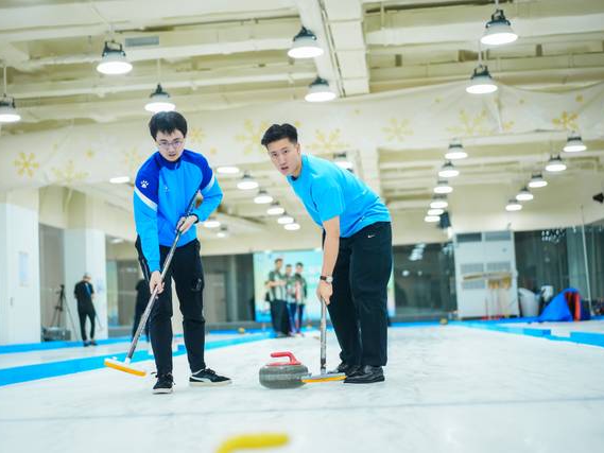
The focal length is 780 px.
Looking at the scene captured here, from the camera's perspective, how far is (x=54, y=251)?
21082 millimetres

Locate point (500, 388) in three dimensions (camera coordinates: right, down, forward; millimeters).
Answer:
(766, 627, 3017)

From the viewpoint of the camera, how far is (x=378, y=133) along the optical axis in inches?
385

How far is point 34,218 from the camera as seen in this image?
643 inches

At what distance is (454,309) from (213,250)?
353 inches

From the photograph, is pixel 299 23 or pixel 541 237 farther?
pixel 541 237

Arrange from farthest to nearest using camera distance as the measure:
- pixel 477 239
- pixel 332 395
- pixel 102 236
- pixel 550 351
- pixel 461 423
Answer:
pixel 477 239 → pixel 102 236 → pixel 550 351 → pixel 332 395 → pixel 461 423

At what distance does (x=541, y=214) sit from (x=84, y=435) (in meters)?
23.2

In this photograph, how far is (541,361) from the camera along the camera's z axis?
4.50 meters

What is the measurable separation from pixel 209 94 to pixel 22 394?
8.98 m

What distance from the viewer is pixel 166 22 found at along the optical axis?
9447 mm

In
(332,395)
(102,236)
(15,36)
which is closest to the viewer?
(332,395)

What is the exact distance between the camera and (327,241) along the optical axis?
3470mm

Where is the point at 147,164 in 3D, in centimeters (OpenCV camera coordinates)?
(-74, -29, 369)

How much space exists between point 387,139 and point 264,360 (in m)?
4.41

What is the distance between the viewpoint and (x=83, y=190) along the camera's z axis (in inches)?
736

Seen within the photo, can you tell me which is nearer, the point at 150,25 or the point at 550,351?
the point at 550,351

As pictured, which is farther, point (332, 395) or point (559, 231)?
point (559, 231)

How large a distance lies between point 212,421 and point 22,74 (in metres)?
10.3

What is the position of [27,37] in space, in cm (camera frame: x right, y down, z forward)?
(-320, -220, 905)

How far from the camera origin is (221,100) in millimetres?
12372

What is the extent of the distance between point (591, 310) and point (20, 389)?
17543 millimetres

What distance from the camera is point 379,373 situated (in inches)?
139
